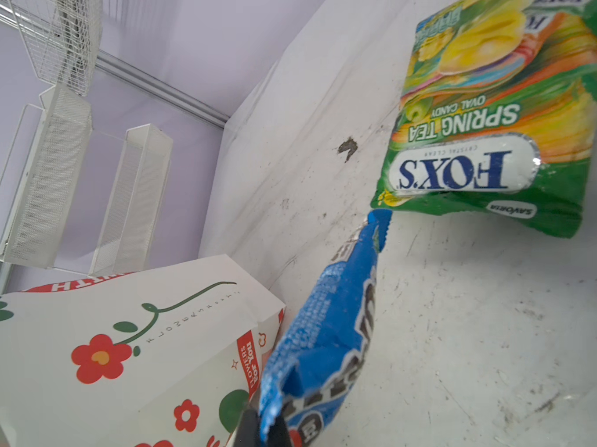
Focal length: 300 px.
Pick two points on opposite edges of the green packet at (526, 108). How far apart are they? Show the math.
Physical span ≈ 12.3 cm
Opposite edges: (407, 78), (596, 126)
Span in pixels = √((596 − 407)² + (126 − 78)²) = 195 px
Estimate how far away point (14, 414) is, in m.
0.178
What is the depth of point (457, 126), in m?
0.189
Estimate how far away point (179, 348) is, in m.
0.261
